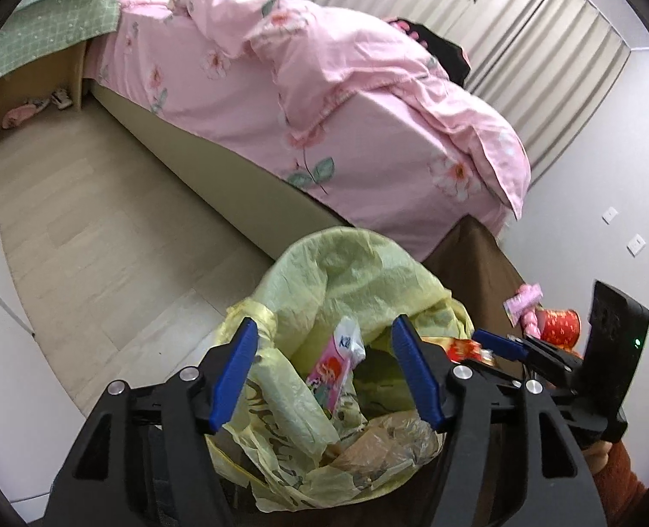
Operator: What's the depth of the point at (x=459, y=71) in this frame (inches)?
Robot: 21.8
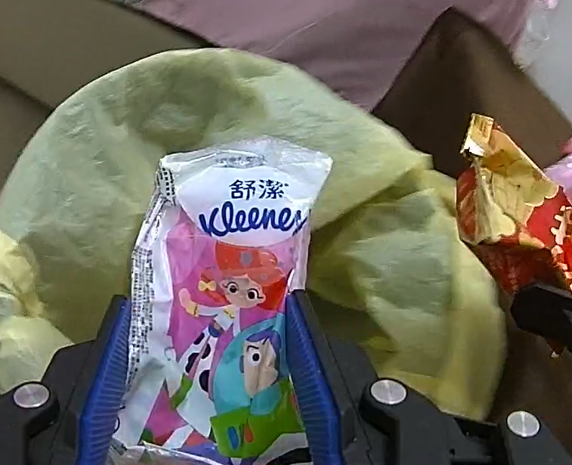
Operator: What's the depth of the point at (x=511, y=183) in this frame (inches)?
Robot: 6.0
